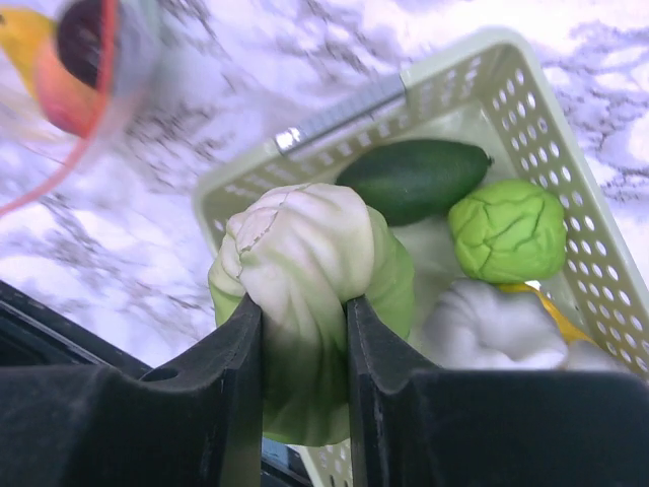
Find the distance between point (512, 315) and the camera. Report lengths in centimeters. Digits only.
23.4
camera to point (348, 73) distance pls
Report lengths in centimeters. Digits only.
30.6
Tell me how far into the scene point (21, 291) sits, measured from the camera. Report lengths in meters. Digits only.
0.376
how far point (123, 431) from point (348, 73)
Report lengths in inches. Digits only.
12.3
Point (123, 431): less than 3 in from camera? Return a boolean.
true
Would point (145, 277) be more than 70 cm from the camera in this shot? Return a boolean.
false
